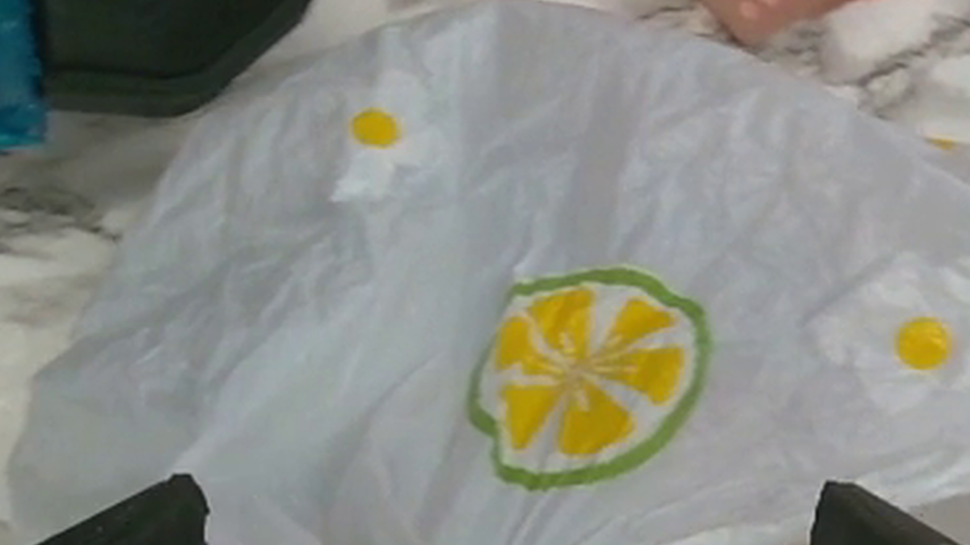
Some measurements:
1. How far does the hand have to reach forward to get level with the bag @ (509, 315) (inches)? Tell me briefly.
The bag @ (509, 315): 3.4 in.
